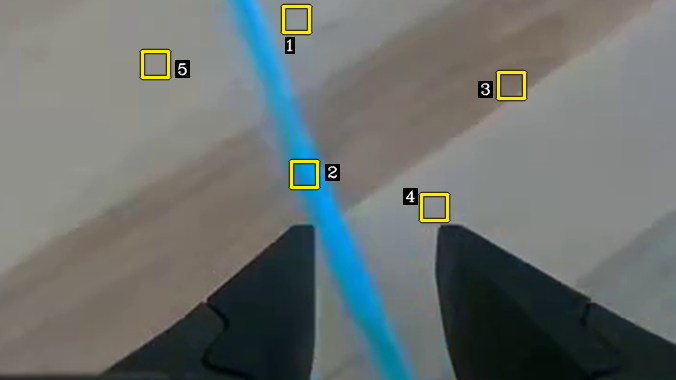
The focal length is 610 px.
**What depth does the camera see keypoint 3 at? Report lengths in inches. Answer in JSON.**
{"result_in": 6.2}

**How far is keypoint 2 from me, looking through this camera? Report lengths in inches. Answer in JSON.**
{"result_in": 6.2}

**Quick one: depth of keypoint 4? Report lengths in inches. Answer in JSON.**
{"result_in": 6.1}

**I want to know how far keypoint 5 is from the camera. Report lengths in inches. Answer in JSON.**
{"result_in": 6.4}

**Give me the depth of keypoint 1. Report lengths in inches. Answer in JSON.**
{"result_in": 6.4}

